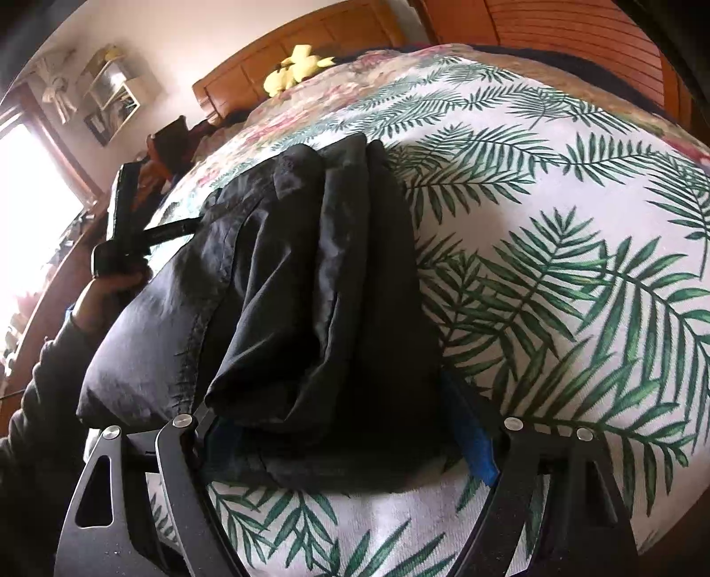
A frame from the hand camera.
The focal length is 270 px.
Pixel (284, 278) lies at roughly 0.119 m from the camera.
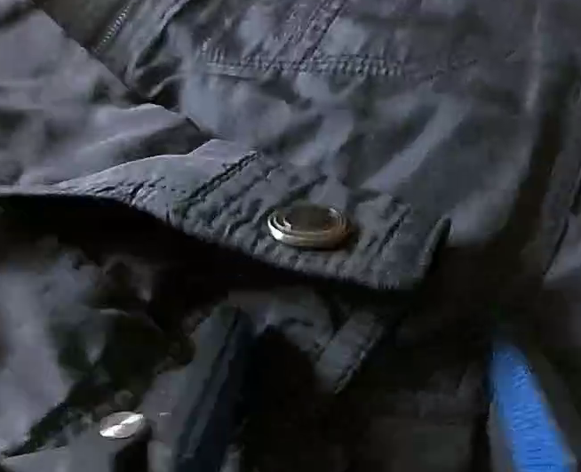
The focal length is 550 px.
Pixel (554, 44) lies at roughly 0.149 m from the camera.
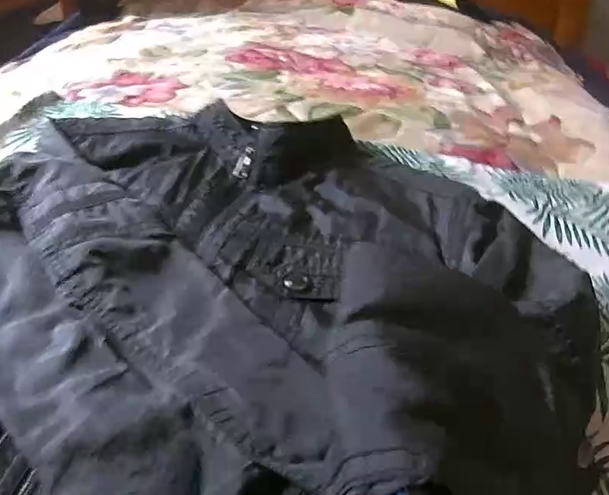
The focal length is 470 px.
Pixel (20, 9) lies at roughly 1.306 m from the camera.
